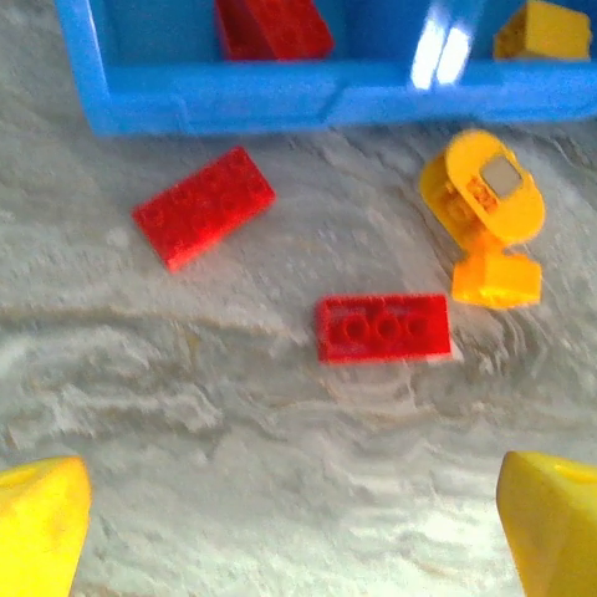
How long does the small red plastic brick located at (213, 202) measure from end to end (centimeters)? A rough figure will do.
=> Roughly 6 centimeters.
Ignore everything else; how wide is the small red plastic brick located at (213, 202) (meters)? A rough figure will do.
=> I'd estimate 0.03 meters.
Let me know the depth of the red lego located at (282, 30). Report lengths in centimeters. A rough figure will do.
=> Its depth is about 22 centimeters.
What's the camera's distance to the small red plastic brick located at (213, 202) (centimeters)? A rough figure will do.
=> 23 centimeters, roughly.
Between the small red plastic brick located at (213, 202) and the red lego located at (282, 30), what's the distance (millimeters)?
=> I get 85 millimeters.
